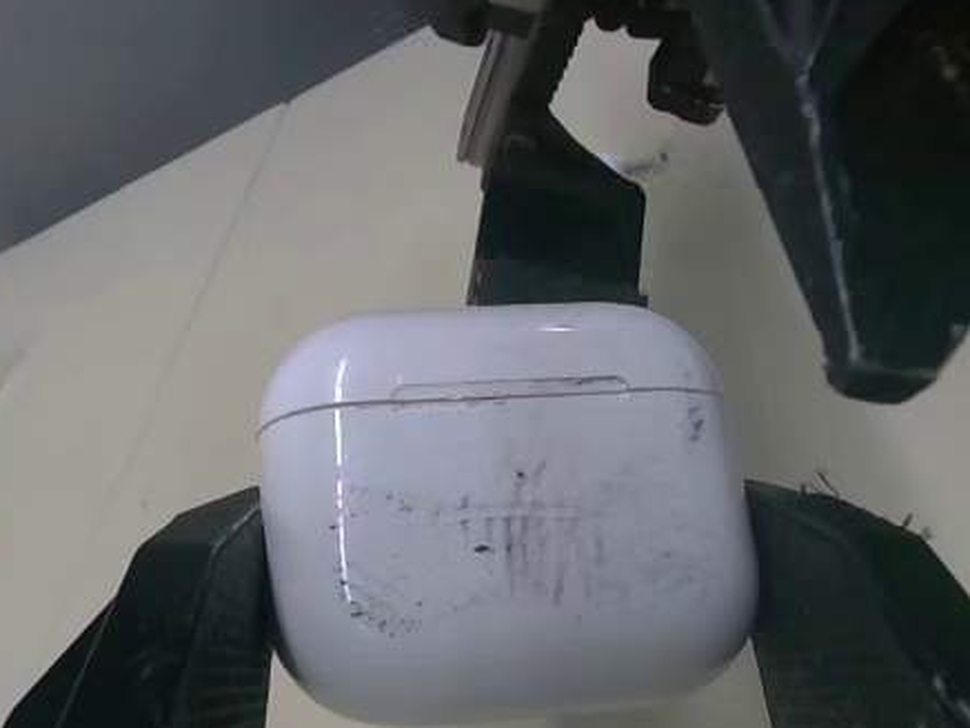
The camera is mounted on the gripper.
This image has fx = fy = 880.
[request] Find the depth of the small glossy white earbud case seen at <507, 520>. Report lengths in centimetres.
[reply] approximately 8.2 centimetres
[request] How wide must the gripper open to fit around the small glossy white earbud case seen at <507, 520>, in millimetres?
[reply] approximately 47 millimetres
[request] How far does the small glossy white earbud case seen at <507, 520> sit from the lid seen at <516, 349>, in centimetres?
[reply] approximately 1.8 centimetres
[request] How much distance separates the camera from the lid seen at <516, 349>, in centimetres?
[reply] approximately 8.9 centimetres
